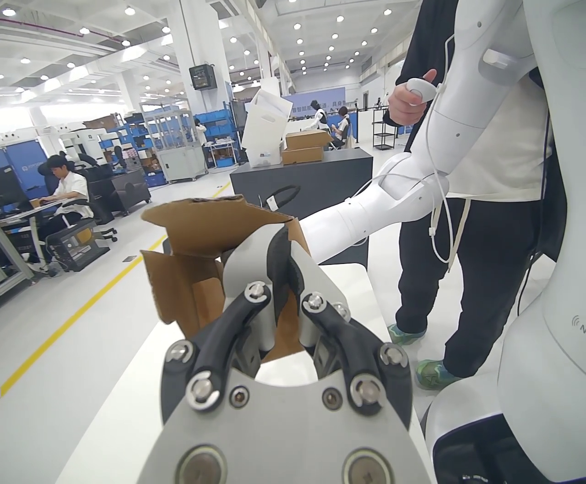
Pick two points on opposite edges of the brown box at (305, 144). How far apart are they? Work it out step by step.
Real size ≈ 15.1 cm
Edge pixels: (304, 131), (308, 162)
Size in the image = √((308 - 304)² + (162 - 131)²) = 31 px
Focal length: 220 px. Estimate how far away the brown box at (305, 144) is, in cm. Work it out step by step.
Distance = focal length · real size / size in the image = 220 · 15.1 / 31 = 107.2 cm
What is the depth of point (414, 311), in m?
1.030
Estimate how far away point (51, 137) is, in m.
4.840
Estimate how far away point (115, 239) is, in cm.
286.9
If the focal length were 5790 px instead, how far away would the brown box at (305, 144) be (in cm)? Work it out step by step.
Distance = focal length · real size / size in the image = 5790 · 15.1 / 31 = 2820.3 cm
